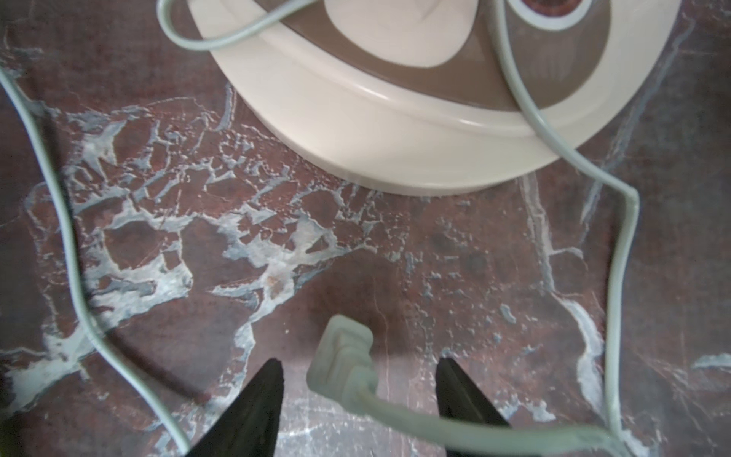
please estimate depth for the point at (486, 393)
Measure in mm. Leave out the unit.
122
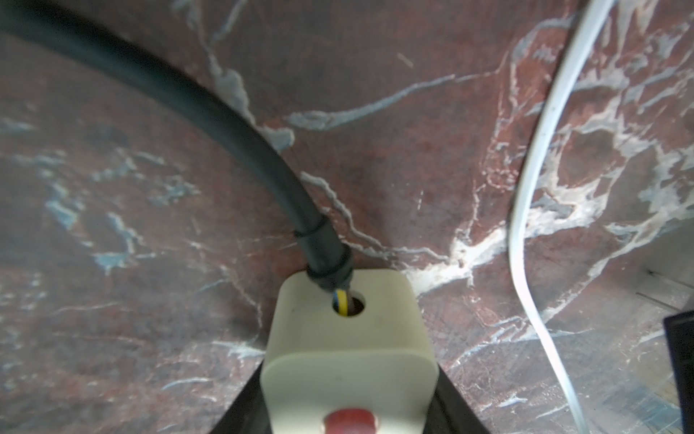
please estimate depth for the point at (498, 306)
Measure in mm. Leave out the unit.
118
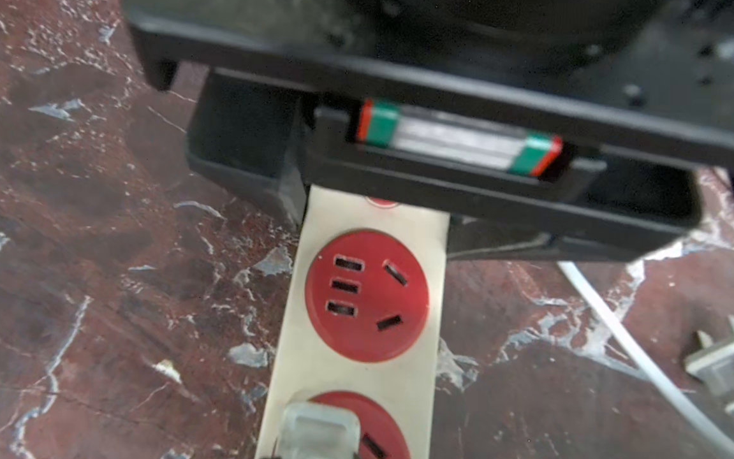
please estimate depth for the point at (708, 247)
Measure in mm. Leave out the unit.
232
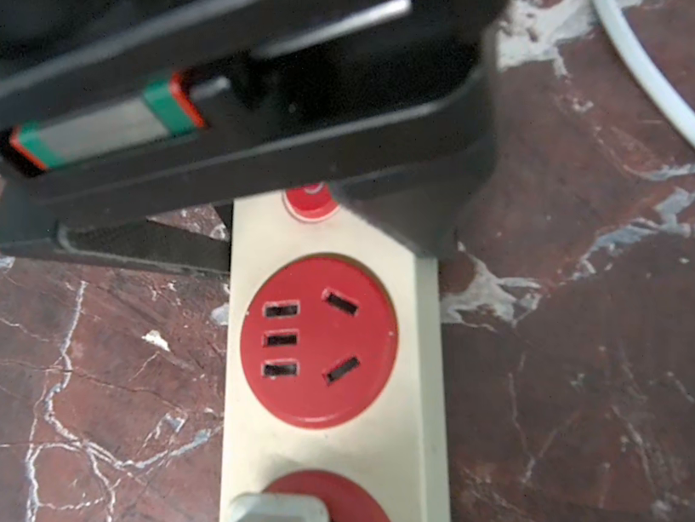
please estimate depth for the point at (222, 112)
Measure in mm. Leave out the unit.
69
